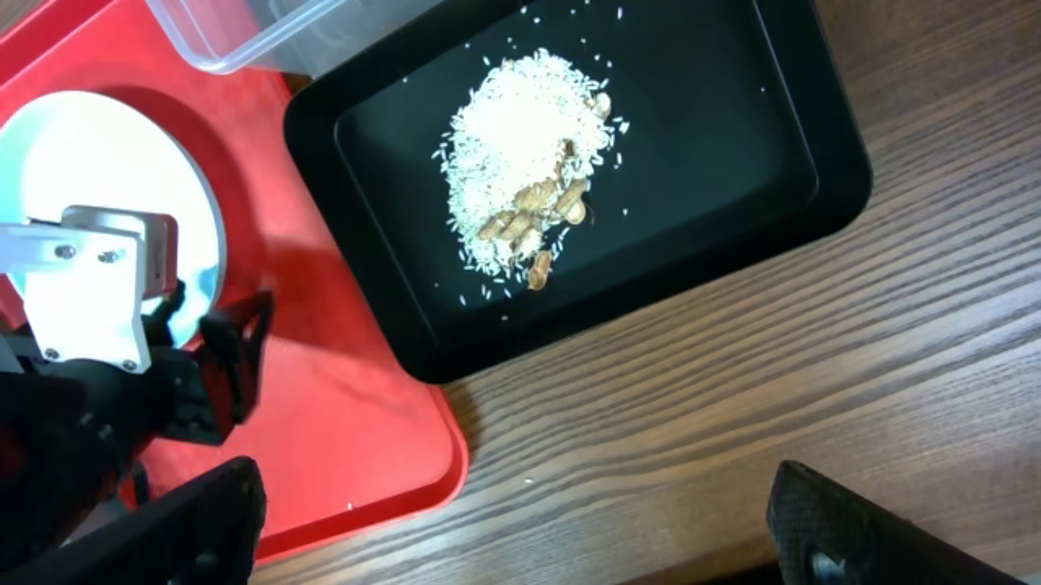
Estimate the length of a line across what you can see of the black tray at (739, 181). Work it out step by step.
Real size ≈ 26.8 cm
Edges: (335, 235), (824, 44)
Size in the image = √((824 − 335)² + (235 − 44)²) = 525 px
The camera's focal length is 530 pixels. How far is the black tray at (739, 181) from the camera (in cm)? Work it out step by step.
Distance = focal length × real size / size in the image = 530 × 26.8 / 525 = 27.1 cm
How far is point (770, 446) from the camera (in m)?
0.327
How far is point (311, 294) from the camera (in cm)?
35.9
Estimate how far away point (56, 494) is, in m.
0.207
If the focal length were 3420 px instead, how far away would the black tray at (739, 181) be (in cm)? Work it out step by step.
Distance = focal length × real size / size in the image = 3420 × 26.8 / 525 = 174.6 cm
